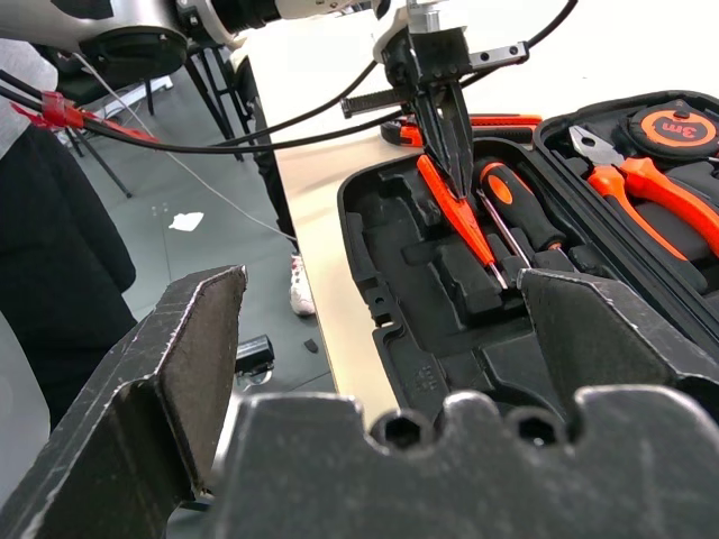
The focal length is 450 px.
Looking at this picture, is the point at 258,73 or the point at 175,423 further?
the point at 258,73

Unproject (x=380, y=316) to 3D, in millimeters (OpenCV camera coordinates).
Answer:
(14, 27, 240)

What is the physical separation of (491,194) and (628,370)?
24.6 cm

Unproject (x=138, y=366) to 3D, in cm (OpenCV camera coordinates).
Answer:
(-2.9, 1.4, 6.0)

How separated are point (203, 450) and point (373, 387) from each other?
0.177 metres

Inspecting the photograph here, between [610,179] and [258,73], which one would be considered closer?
[610,179]

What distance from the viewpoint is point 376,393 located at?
9.29 inches

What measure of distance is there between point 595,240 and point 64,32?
0.329 metres

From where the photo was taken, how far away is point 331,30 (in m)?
0.596

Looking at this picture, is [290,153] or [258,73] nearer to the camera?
[290,153]

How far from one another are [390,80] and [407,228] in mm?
97

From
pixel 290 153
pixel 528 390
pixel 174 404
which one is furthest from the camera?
pixel 290 153

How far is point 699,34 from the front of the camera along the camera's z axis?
0.434 meters

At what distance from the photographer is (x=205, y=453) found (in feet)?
0.228

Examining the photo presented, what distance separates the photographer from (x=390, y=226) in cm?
31.3

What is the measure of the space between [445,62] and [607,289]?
22.4cm

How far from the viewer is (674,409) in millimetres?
53

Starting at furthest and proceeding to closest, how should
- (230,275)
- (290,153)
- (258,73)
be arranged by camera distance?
(258,73) > (290,153) > (230,275)

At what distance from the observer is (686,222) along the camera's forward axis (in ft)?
0.851

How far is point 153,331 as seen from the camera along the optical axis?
6.6 cm

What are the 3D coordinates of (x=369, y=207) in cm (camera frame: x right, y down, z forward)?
(1.1, -4.2, 32.4)

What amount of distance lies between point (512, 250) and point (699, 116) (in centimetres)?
17.9

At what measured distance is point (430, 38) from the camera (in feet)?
0.848
